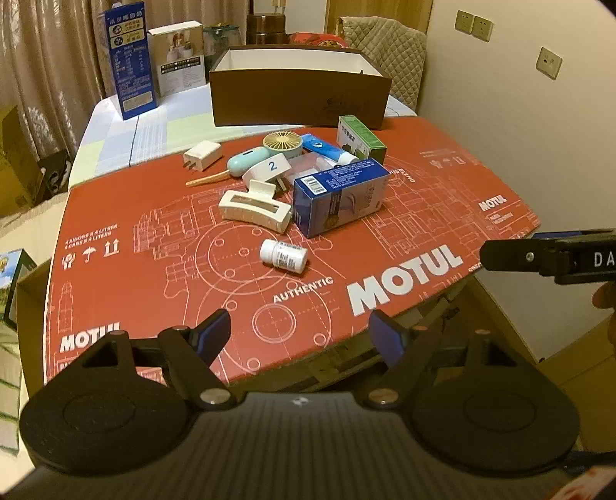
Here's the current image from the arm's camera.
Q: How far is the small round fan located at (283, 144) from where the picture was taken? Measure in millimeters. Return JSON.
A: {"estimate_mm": 428}
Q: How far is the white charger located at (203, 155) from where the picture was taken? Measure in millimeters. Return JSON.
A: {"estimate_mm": 415}
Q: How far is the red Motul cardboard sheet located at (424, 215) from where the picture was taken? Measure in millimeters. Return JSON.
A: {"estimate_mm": 388}
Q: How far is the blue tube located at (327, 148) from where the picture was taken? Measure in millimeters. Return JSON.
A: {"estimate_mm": 457}
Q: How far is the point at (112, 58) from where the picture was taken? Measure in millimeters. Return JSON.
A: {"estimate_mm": 412}
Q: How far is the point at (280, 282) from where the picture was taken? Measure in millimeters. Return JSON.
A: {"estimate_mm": 305}
